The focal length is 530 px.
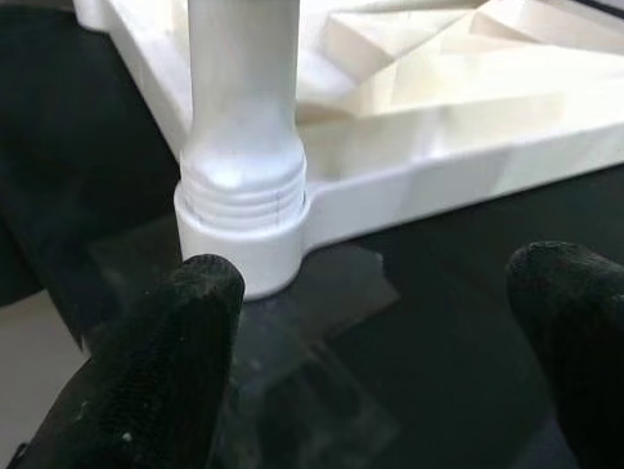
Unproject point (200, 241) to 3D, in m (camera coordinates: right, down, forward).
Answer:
(-0.046, 0.003, 0.223)

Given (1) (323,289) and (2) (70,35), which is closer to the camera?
(1) (323,289)

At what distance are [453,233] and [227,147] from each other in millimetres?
141

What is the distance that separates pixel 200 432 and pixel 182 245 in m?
0.17

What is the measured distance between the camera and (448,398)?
7.92 inches

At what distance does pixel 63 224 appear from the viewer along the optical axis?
0.27 meters

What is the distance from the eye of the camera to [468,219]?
295mm

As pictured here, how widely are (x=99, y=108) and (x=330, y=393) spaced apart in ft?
0.85

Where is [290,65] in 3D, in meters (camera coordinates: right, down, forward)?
(-0.008, -0.061, 0.189)

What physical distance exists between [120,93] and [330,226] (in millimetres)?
208

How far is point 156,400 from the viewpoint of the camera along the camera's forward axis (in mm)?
67

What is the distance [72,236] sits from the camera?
0.26 m

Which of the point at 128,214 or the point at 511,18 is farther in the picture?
the point at 511,18

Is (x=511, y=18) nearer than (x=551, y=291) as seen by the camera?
No

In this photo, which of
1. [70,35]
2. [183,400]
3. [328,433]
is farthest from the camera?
[70,35]

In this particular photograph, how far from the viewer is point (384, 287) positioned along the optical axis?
245mm

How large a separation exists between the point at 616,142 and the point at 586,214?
68 mm

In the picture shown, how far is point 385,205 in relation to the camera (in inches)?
10.63

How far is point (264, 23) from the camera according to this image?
17.1 centimetres

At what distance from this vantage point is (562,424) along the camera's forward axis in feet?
0.27

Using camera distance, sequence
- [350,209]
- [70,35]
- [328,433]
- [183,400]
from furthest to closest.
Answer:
[70,35]
[350,209]
[328,433]
[183,400]

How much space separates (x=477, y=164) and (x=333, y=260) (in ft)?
0.33

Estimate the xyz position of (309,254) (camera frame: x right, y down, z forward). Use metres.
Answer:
(-0.001, 0.010, 0.265)
